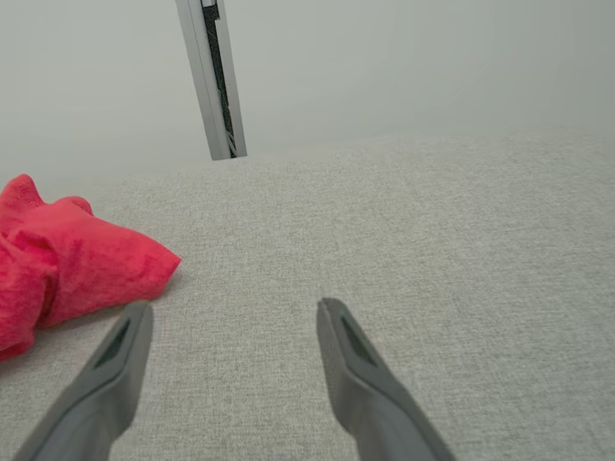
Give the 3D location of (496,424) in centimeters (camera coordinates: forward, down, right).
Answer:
(16.5, 7.6, 7.3)

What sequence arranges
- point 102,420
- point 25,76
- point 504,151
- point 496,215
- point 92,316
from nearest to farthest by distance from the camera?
1. point 102,420
2. point 92,316
3. point 496,215
4. point 504,151
5. point 25,76

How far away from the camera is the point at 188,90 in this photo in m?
0.664

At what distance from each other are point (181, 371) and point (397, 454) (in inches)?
5.56

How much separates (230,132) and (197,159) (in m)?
0.075

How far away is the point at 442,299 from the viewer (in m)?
0.220

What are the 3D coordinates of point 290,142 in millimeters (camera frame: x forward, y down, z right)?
(733, -153, -32)

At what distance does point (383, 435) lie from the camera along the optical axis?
7.1cm

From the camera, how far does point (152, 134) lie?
2.253ft

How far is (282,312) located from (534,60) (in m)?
0.666

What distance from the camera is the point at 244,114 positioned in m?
0.705

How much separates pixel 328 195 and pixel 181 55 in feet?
1.484

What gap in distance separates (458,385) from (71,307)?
19.1cm

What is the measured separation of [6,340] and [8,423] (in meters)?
0.040

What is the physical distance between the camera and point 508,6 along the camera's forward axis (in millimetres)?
660

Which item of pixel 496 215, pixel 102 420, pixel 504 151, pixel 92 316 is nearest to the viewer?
pixel 102 420

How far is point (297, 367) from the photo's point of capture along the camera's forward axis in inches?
7.27

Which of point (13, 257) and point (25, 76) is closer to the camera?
point (13, 257)

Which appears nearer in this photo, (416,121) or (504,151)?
(504,151)

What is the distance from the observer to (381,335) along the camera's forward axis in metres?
0.201

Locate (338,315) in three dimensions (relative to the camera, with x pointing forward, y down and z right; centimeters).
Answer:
(9.8, 2.0, 0.7)

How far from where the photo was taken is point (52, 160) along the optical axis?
2.231 ft

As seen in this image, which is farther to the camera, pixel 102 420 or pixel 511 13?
pixel 511 13
